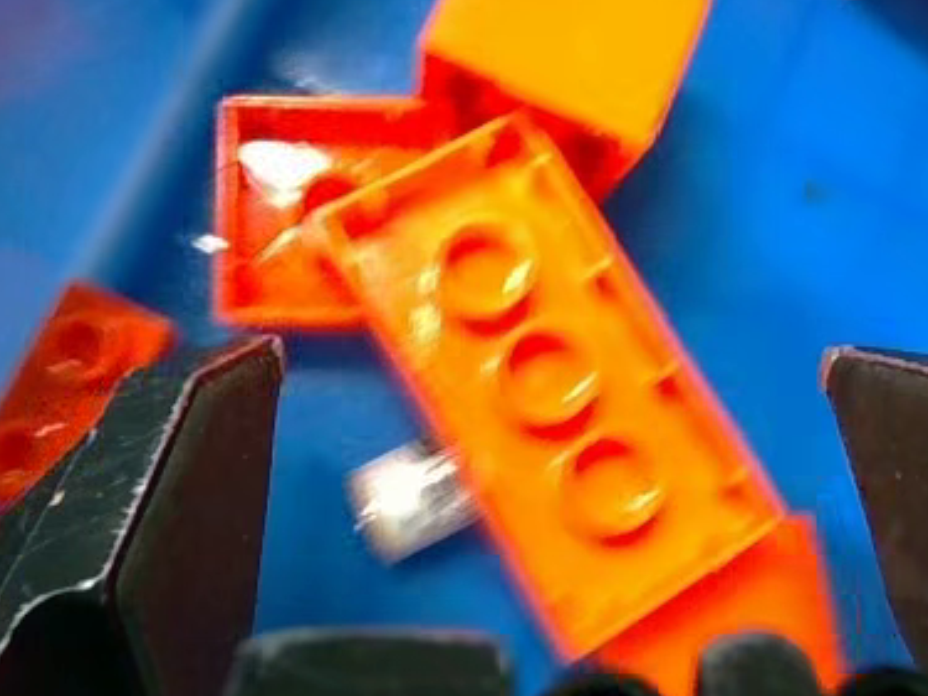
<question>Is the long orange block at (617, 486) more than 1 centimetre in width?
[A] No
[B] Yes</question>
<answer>[B] Yes</answer>
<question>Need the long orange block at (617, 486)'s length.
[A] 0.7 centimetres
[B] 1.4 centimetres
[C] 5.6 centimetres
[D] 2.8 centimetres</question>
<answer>[C] 5.6 centimetres</answer>
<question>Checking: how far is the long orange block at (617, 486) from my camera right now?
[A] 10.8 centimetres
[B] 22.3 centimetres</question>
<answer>[A] 10.8 centimetres</answer>
